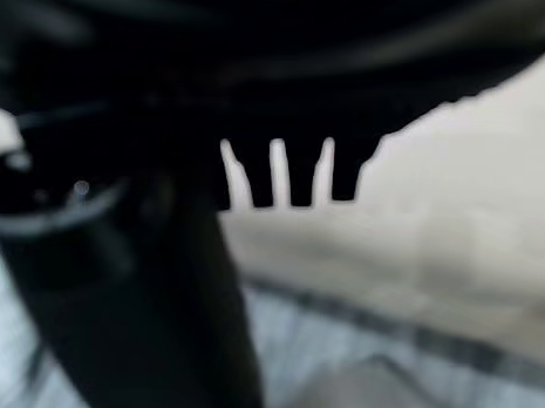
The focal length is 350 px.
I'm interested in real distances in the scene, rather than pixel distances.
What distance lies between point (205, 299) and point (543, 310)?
410mm

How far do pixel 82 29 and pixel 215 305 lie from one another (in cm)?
4.8

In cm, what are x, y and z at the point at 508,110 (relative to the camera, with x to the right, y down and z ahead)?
(15.9, -6.3, 22.9)

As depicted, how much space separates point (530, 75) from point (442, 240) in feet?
0.51

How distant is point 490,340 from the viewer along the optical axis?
0.49m

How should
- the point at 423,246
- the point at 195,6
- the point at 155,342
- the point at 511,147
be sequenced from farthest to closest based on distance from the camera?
the point at 423,246
the point at 511,147
the point at 155,342
the point at 195,6

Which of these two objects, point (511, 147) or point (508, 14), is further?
point (511, 147)

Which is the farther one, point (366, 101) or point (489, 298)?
point (489, 298)

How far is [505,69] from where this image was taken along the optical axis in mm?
50

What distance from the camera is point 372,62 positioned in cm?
4.8

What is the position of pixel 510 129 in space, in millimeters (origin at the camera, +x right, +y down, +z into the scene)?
(161, -50, 230)

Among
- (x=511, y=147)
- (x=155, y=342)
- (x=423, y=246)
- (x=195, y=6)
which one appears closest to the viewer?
(x=195, y=6)

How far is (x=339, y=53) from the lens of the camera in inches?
1.88

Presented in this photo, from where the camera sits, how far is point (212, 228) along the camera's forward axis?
6.8cm

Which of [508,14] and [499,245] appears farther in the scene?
[499,245]

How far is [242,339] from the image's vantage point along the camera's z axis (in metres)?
0.08

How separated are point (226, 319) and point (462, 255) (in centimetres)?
32.3

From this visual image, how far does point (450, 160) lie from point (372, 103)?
23.7cm

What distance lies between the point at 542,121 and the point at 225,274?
25.0 centimetres

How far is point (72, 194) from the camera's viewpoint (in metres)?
0.06

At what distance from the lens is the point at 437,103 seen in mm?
61

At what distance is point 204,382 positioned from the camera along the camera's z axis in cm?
7.3

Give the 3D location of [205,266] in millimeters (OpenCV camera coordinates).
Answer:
(-12, 11, 65)
